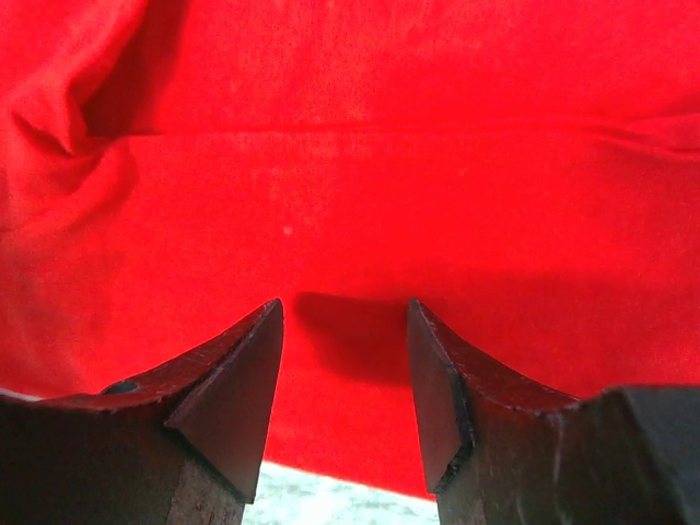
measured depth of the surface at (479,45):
4.9 in
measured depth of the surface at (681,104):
4.5 in
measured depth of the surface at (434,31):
5.0 in
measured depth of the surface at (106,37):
5.7 in
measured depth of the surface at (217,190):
6.1 in
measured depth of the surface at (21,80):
6.4 in
